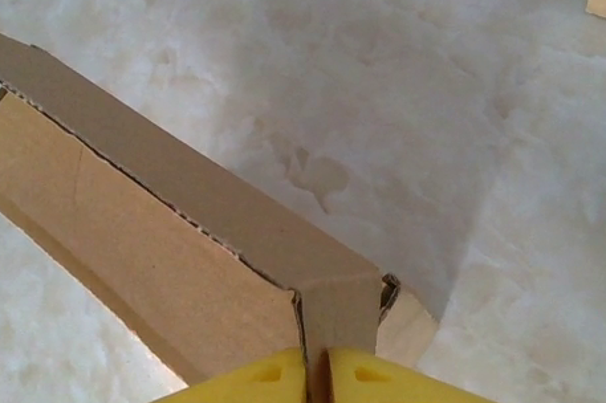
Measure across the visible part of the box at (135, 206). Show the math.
True span ≈ 4.9 cm
Edge pixels: (85, 285), (178, 140)
Span in the image = √((178 - 85)² + (285 - 140)²) = 172 px
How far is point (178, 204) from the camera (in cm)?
10.7
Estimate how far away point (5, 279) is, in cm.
34.5
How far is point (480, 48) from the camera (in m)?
0.301
